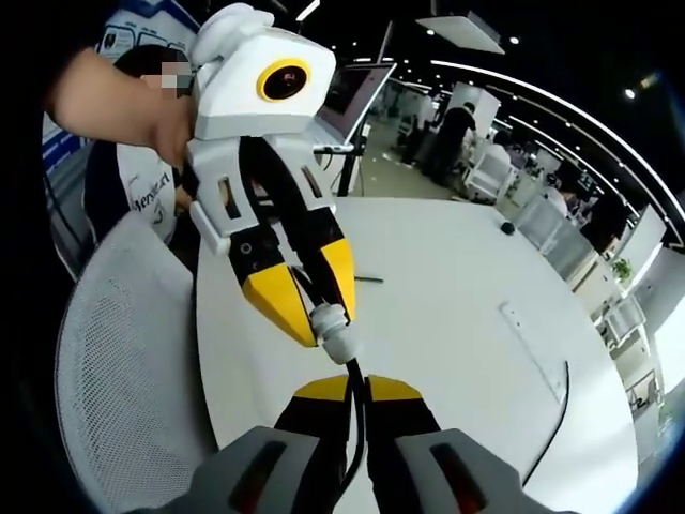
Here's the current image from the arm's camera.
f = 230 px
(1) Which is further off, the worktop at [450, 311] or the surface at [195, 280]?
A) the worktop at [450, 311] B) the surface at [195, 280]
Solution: A
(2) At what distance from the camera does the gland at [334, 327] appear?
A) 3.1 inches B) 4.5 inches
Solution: B
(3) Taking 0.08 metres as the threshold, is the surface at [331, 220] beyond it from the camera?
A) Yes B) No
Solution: A
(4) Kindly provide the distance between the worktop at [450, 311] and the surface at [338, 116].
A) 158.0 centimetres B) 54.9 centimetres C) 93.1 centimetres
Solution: B
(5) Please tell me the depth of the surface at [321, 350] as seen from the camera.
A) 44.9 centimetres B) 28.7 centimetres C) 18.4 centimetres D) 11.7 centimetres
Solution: B
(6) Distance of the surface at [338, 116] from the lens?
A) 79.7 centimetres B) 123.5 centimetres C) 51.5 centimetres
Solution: C
